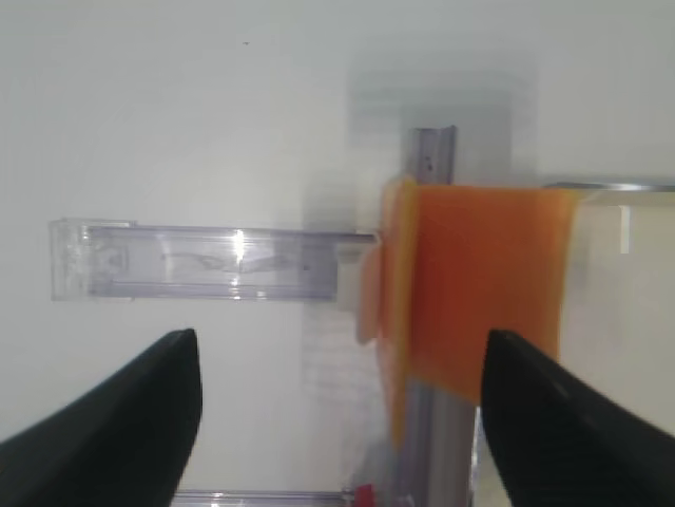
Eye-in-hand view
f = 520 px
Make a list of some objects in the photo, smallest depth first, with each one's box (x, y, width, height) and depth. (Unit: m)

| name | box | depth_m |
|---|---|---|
| orange block | [405, 186, 173, 219] | 0.188 |
| translucent plastic container | [50, 219, 325, 82] | 0.251 |
| translucent plastic container | [474, 182, 201, 325] | 0.256 |

